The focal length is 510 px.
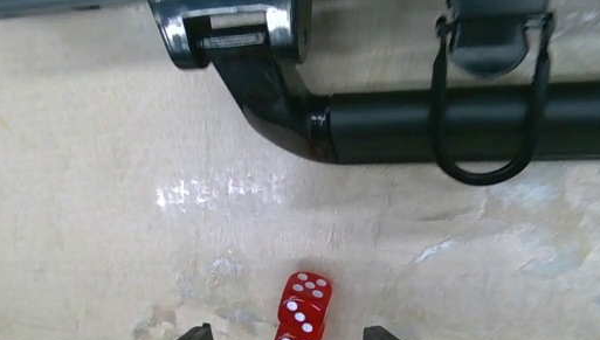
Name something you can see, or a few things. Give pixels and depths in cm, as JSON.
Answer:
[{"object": "dice", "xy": [303, 319], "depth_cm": 18.6}]

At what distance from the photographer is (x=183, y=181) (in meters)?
0.198

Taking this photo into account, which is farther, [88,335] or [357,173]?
[88,335]

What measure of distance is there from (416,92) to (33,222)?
17.7 cm

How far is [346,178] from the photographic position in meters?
0.182

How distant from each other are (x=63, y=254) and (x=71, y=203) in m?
0.028

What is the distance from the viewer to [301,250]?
7.72 inches

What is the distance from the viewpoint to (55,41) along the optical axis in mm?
190

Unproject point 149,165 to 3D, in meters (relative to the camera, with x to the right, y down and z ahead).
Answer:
(-0.059, -0.002, 0.199)

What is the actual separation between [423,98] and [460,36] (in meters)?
0.026

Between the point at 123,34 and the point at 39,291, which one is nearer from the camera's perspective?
the point at 123,34

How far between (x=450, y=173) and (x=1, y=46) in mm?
172

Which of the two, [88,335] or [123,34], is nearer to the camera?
[123,34]

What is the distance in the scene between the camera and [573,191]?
0.164 metres

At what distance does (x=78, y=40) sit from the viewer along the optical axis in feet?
0.615

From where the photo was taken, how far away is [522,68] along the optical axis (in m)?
0.145

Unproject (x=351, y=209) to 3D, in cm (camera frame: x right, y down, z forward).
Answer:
(1.9, 1.5, 18.5)

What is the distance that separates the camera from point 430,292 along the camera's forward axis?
0.619 feet
